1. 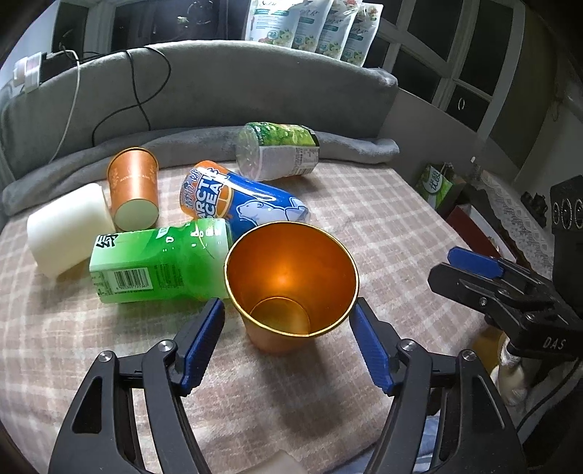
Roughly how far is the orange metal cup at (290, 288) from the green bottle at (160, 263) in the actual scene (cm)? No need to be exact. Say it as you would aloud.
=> ten centimetres
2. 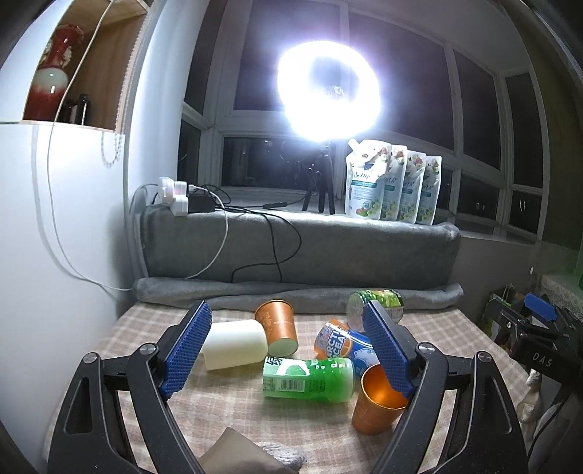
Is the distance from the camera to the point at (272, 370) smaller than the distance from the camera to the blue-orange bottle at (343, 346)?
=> yes
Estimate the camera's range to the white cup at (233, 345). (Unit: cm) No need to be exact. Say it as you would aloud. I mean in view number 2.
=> twenty-eight centimetres
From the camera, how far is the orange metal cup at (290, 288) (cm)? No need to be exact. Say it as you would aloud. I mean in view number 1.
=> seventeen centimetres
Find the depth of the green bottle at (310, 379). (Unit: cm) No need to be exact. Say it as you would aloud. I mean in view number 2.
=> twenty-three centimetres
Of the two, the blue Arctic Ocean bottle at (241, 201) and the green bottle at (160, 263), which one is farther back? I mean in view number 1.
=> the blue Arctic Ocean bottle
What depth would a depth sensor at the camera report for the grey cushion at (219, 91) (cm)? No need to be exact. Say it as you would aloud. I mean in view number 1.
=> twenty-eight centimetres
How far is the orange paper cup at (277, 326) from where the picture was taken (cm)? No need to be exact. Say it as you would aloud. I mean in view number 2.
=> thirty-three centimetres
